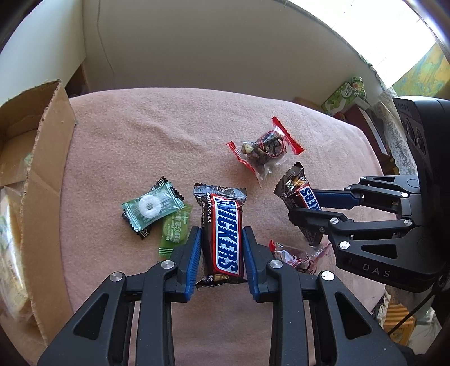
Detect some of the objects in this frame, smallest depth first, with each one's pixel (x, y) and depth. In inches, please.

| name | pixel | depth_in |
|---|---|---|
| red clear candy wrapper | [302, 261] | 4.9 |
| green candy packet | [162, 200] | 5.1 |
| green candy packet | [175, 231] | 5.2 |
| red clear candy wrapper | [261, 156] | 6.6 |
| cardboard box | [346, 96] | 25.2 |

